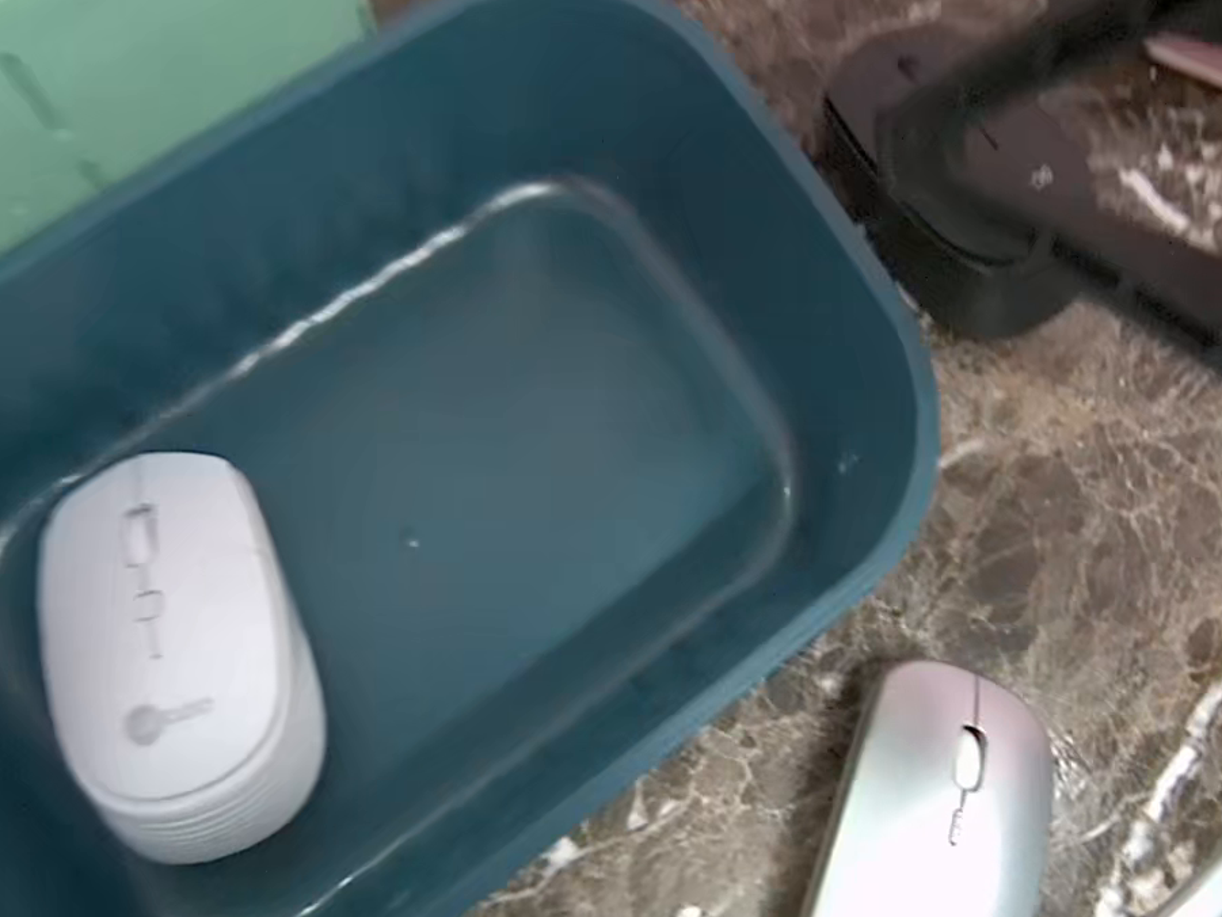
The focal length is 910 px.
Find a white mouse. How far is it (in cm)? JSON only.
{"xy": [181, 677], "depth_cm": 22.1}
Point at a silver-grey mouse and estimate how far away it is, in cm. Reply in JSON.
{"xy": [931, 870], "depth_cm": 23.9}
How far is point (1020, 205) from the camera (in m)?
0.145
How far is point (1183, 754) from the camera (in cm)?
27.0
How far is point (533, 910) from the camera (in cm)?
24.8
